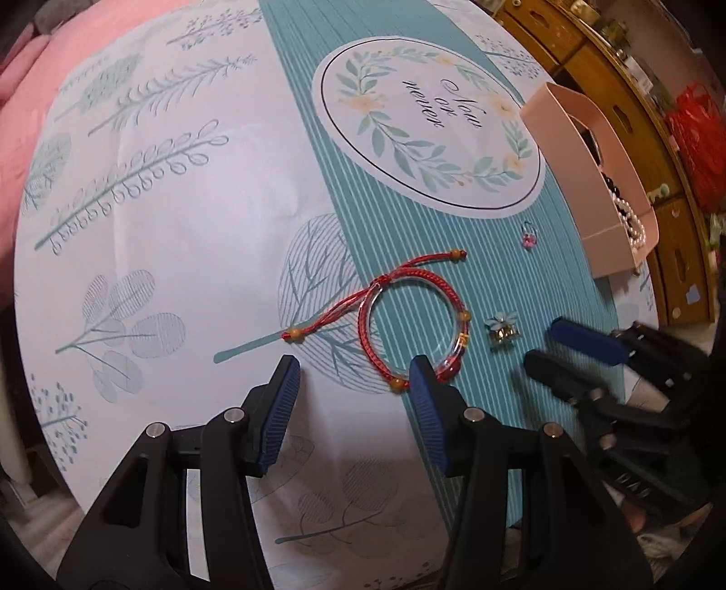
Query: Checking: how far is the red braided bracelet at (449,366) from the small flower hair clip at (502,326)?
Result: 4.4 centimetres
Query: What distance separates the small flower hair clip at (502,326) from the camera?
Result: 15.4 centimetres
